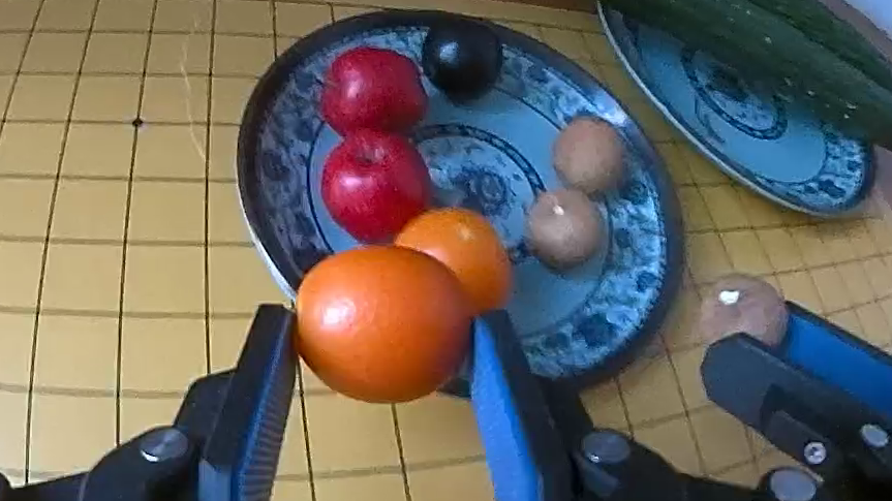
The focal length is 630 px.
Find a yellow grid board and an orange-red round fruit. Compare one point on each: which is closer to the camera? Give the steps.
Yellow grid board: at (50, 256), depth ≈ 15.9 cm
Orange-red round fruit: at (382, 321), depth ≈ 10.8 cm
Comparison: 10.8 < 15.9
Closer: orange-red round fruit
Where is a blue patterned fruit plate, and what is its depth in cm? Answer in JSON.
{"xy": [762, 139], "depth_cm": 25.8}
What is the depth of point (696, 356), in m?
0.184
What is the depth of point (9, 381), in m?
0.135
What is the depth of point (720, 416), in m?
0.171
